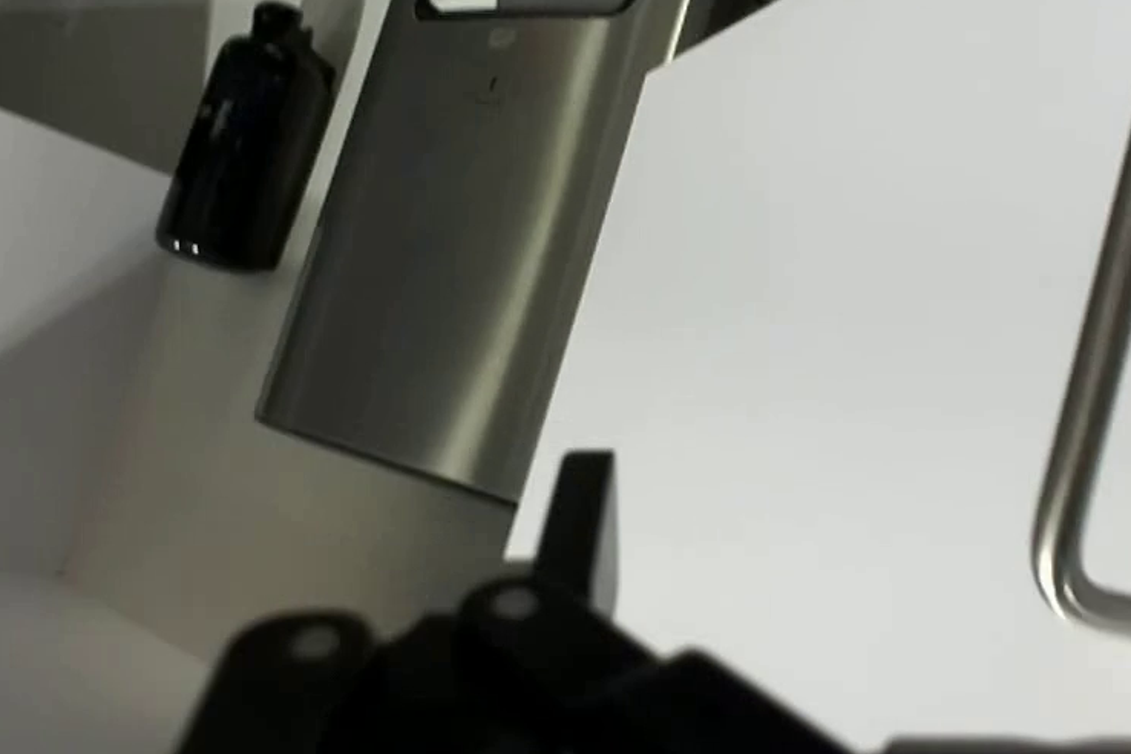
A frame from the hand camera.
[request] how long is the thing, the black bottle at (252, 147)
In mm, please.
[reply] approx. 305 millimetres
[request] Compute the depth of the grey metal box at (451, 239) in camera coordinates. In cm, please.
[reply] approx. 81.4 centimetres
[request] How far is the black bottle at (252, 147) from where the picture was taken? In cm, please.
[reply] approx. 121.7 centimetres
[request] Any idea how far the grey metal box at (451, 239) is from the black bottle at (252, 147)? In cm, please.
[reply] approx. 52.6 centimetres
